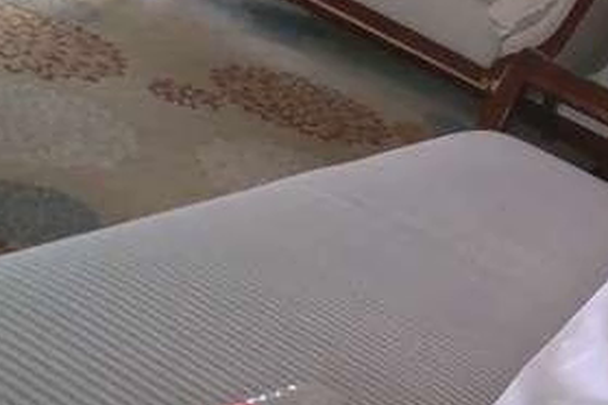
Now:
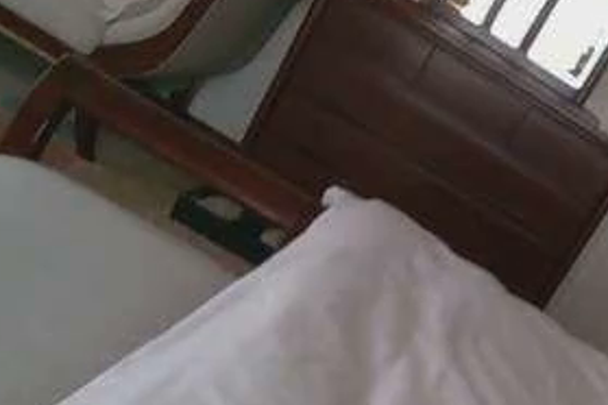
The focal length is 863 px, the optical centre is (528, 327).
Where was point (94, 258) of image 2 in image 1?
[570, 197]
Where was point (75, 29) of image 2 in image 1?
[478, 47]
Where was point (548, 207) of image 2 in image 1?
out of view
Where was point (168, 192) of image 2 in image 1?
hidden
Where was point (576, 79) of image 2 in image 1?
out of view
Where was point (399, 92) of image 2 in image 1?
out of view
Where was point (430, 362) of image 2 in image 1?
out of view
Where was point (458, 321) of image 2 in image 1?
out of view
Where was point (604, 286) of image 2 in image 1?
out of view
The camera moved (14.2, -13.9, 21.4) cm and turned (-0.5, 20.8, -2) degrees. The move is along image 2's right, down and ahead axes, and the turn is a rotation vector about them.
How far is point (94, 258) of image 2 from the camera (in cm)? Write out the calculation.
Match in image 1: (570, 197)
Lens distortion: small
Corrected for the turn = (570, 197) rotated by (0.5, -20.8, 2) degrees = (252, 179)
Shift in x = 252 - 94 = 158 px
Pixels from centre = 252 - 528 = -276 px
Depth = (focal length * move right - pixels from centre * move ahead) / shift = (863 * 14.2 - (-276) * 21.4) / 158 = (12254.6 - (-5906.4)) / 158 = 18161 / 158 = 114.9 cm
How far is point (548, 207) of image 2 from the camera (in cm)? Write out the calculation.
Match in image 1: out of view, so can't triangulate
Depth by eye: about 289.0 cm
